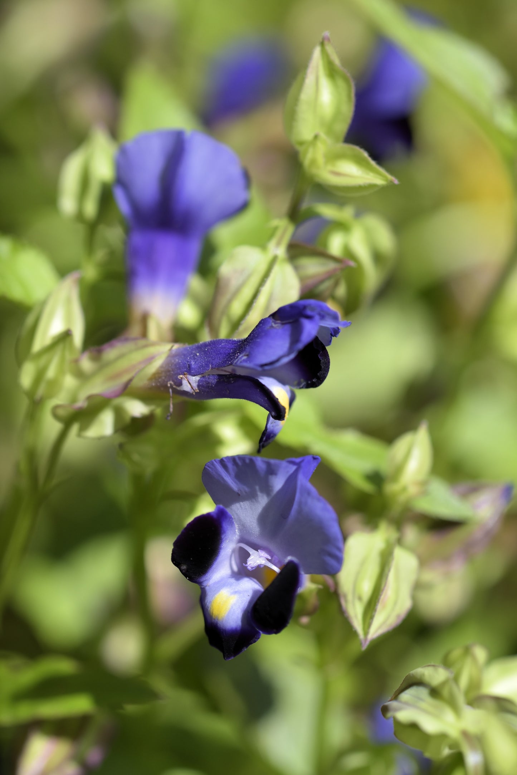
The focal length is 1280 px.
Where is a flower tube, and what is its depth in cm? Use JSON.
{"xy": [172, 213], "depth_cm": 20.6}
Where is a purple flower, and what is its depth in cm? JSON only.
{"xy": [211, 367], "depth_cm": 17.5}
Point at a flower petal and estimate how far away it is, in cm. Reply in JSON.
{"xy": [279, 508], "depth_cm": 17.0}
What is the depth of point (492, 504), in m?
0.219
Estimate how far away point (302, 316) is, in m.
0.166
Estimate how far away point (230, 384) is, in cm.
17.5
